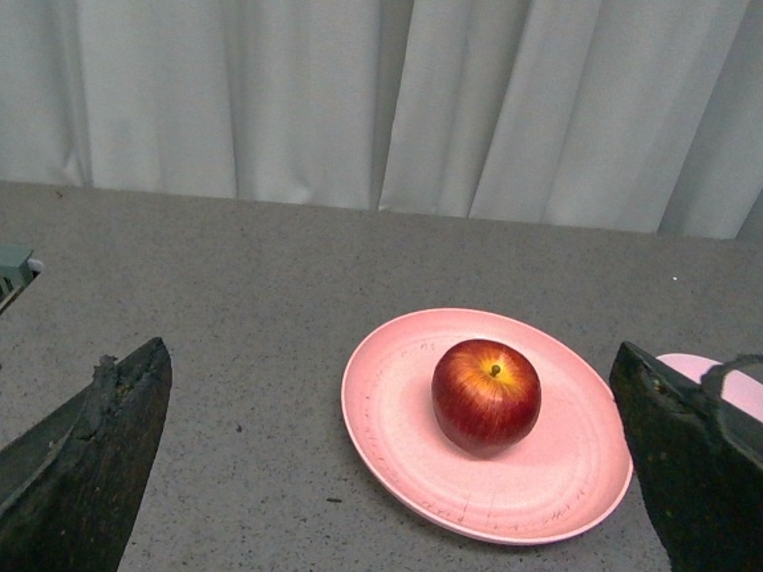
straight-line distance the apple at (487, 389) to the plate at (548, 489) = 9.2 centimetres
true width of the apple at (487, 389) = 8.0 centimetres
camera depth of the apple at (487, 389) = 37.0 centimetres
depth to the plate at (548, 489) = 38.4 centimetres
